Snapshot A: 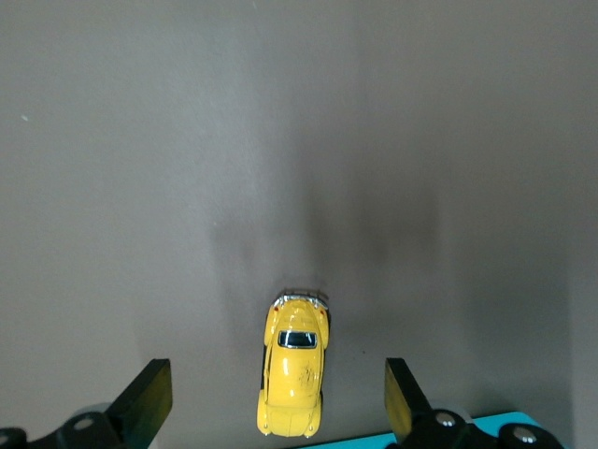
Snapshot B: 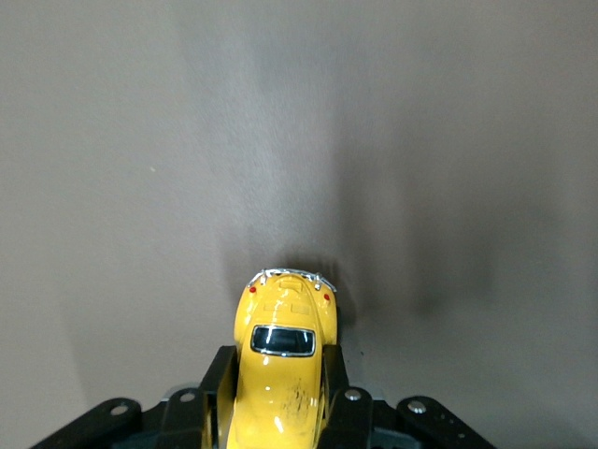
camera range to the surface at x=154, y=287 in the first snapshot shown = 9.8 inches.
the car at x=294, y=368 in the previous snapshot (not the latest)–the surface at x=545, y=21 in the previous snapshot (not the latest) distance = 10.8 inches.
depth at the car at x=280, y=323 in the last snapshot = 5.8 inches.
